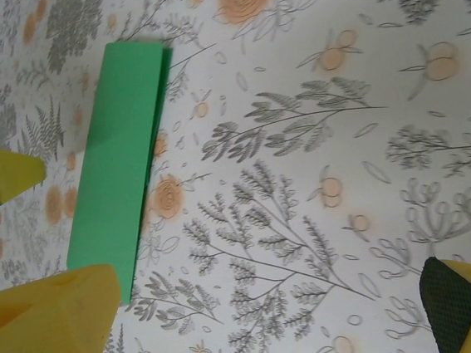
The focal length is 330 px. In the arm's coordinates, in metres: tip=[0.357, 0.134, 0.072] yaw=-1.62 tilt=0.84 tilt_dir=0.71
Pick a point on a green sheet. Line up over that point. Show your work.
Green sheet: pixel (120, 162)
Spot straight below the gripper: (354, 248)
Offset right in the picture ≈ -0.177 m
Offset up in the picture ≈ 0.049 m
Picture right, in the arm's axes = (cos(yaw), sin(yaw)) = (cos(-1.62), sin(-1.62)) = (-0.049, -0.999)
Picture up, in the arm's axes = (-sin(yaw), cos(yaw)) = (0.999, -0.049)
Move = offset right * picture right + offset up * picture up = -0.177 * (-0.049, -0.999) + 0.049 * (0.999, -0.049) = (0.058, 0.174) m
Goal = tip + move = (0.357, 0.134) + (0.058, 0.174) = (0.415, 0.308) m
Length of the move = sqrt(0.058^2 + 0.174^2) = 0.183 m
Already lined up (within 0.02 m)? 0.183 >= 0.02, so no
